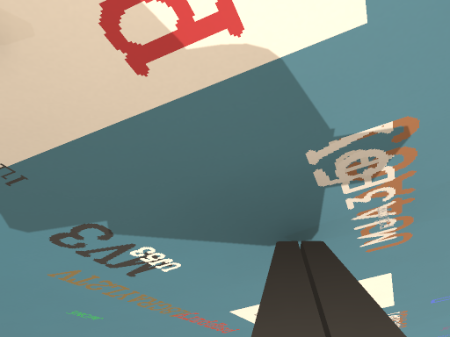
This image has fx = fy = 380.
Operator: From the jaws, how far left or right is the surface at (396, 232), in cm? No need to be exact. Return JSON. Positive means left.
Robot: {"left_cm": -4}
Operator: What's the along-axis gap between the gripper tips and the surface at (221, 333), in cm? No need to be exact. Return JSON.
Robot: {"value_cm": 4}
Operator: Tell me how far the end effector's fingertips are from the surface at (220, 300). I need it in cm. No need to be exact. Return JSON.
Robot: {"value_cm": 7}
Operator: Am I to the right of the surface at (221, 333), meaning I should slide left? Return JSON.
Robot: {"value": true}
